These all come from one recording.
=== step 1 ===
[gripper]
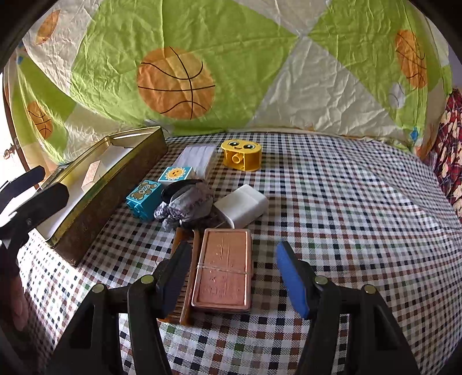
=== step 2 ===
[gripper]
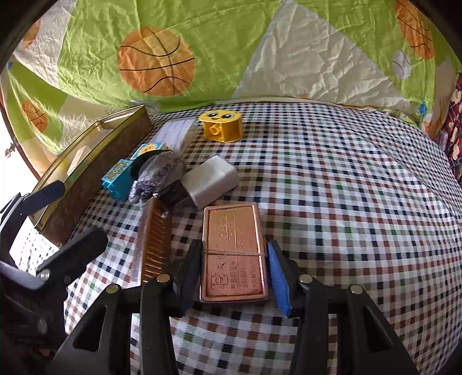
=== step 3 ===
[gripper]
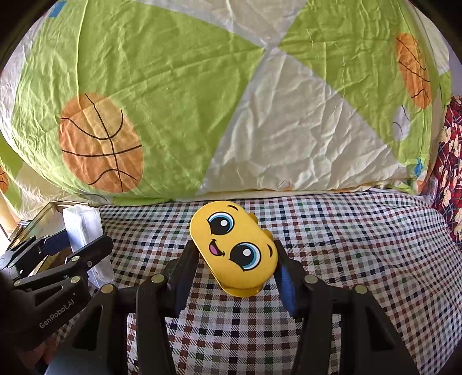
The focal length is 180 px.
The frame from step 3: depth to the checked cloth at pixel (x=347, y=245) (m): 0.17
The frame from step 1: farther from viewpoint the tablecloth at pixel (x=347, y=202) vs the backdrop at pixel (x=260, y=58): backdrop
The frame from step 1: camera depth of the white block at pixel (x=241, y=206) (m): 0.18
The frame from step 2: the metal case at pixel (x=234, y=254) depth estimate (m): 0.11
